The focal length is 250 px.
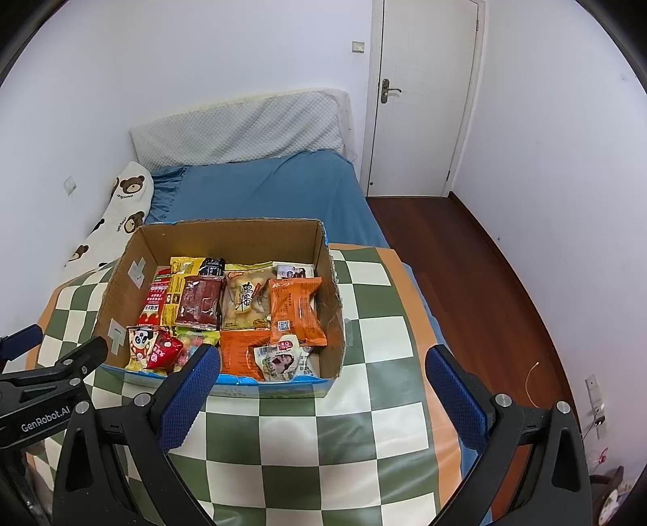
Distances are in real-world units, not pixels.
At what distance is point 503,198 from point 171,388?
2039 millimetres

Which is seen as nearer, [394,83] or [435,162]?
[394,83]

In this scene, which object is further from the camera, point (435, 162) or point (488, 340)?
point (435, 162)

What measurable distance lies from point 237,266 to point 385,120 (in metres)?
1.692

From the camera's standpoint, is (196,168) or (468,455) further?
(196,168)

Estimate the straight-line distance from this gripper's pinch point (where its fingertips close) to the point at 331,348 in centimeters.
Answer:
18.8

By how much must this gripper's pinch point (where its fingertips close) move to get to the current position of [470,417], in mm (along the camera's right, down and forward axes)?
(50, 12, -66)

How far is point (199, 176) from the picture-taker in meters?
1.361

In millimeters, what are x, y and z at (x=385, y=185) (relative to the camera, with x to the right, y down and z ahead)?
(549, -755, 1969)

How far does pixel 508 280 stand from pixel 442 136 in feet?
4.112

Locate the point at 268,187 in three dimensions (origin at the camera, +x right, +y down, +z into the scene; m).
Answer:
(-0.281, -0.460, 1.254)

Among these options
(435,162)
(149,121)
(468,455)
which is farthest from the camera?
(435,162)

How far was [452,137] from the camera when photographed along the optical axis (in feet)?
5.373

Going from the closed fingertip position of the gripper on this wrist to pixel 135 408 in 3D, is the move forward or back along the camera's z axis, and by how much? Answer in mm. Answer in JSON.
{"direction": "back", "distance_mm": 72}

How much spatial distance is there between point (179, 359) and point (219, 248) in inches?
7.92

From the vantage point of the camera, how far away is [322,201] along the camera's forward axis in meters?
1.156

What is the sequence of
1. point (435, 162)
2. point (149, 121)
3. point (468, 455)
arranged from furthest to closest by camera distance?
point (435, 162) → point (149, 121) → point (468, 455)

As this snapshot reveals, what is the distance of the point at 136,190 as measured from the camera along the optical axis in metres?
1.106

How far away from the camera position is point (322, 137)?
4.933 ft

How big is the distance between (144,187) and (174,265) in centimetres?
121.1

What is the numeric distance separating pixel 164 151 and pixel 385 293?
1.760 meters

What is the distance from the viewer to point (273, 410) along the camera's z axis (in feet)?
1.006

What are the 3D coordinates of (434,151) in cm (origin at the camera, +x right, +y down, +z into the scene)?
(94.8, -102.6, 174.9)

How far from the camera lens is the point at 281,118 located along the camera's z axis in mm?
1379

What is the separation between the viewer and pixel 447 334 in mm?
1225

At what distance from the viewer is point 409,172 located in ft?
6.226

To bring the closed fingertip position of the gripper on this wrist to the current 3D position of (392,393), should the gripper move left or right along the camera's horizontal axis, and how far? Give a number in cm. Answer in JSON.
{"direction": "right", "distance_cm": 10.4}
